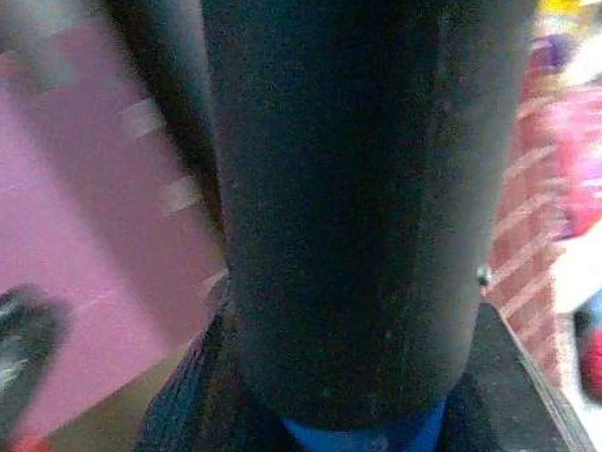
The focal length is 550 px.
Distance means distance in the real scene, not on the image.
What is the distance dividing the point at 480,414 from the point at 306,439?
2.0cm

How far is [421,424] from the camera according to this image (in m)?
0.060

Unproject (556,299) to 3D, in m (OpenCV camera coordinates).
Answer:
(0.272, 0.079, 0.576)

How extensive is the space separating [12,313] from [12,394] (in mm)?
35

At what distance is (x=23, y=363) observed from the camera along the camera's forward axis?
225mm

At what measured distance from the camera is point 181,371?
0.222 feet

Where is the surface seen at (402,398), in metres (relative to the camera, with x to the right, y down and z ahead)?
(0.011, 0.018, 0.057)

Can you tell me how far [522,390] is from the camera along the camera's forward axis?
0.062 m

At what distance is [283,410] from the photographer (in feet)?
0.196

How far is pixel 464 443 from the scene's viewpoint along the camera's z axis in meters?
0.059

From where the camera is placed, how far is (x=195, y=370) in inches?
2.61

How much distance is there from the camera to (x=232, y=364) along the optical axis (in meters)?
0.065

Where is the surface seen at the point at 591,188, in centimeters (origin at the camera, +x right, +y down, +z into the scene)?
(37.9, -4.8, 71.4)

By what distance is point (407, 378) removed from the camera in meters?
0.056
